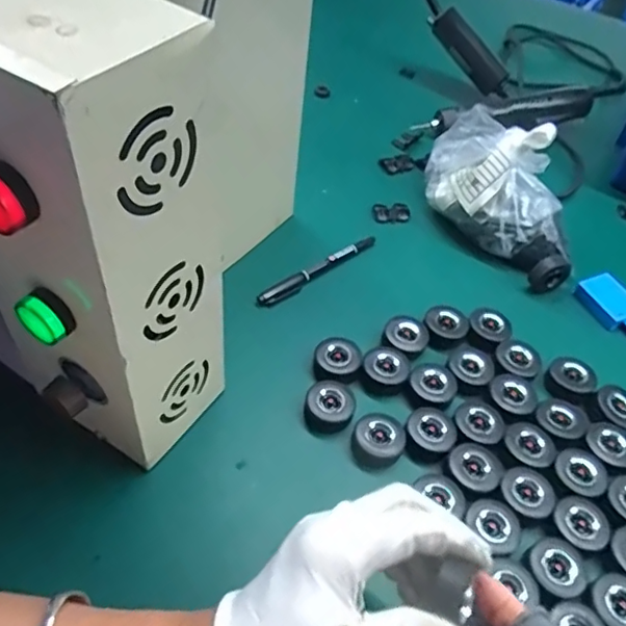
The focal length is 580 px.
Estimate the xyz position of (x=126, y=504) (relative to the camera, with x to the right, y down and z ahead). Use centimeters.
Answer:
(-12.4, 12.8, 38.8)

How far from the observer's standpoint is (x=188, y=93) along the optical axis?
24.5cm

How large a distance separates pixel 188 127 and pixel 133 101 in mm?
39

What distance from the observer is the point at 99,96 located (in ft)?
0.671

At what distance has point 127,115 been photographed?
8.69 inches

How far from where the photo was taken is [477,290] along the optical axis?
55.1cm

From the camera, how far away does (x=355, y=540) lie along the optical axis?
0.283 meters

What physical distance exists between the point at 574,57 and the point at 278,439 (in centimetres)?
80.0

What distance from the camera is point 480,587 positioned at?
0.298 metres

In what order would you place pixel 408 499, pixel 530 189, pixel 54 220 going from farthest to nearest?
pixel 530 189 → pixel 408 499 → pixel 54 220

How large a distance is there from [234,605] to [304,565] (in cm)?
4.2

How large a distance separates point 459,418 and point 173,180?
0.284 meters

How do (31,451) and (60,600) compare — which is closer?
(60,600)

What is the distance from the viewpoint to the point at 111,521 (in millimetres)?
382

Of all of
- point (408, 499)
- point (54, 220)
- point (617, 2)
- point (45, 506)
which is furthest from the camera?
point (617, 2)

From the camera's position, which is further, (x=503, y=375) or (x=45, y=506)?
(x=503, y=375)

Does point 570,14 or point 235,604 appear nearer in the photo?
point 235,604

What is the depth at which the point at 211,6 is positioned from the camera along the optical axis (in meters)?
0.306

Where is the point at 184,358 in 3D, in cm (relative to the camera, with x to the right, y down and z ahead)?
(-8.0, 2.8, 36.4)

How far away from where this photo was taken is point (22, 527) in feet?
1.238

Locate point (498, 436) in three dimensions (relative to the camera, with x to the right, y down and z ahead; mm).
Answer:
(137, 91, 431)

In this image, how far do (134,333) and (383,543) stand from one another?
162 millimetres

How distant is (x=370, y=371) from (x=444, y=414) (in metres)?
0.064
